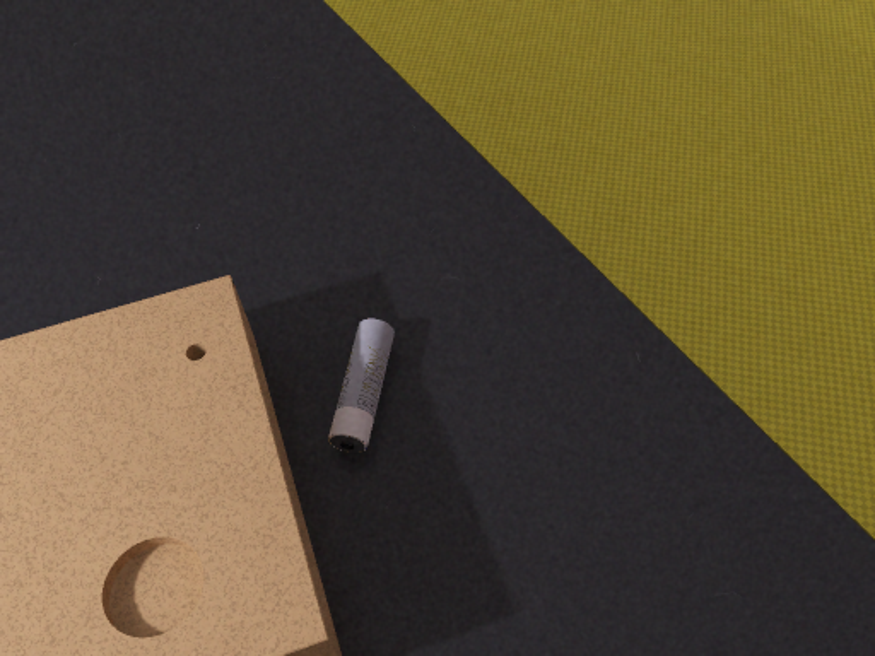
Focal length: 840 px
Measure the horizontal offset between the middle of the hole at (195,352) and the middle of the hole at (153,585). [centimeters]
10
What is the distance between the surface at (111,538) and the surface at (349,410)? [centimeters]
11
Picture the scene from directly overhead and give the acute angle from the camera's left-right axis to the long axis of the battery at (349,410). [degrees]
81
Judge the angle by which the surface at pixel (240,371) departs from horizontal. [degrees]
0
